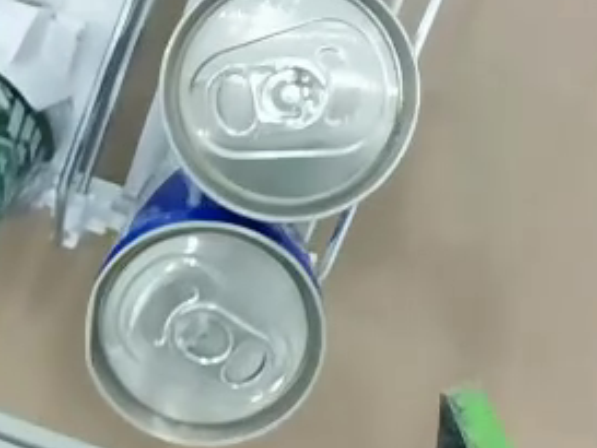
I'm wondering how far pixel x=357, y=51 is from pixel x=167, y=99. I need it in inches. Roughly 1.5 inches.
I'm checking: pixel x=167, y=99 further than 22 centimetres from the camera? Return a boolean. False
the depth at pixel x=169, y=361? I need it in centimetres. About 16.7 centimetres from the camera.
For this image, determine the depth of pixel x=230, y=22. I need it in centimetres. Close to 15.0 centimetres.
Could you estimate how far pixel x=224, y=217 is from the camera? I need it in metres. The camera is 0.166 metres from pixel x=224, y=217.
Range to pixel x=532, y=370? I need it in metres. 0.334 metres, roughly.
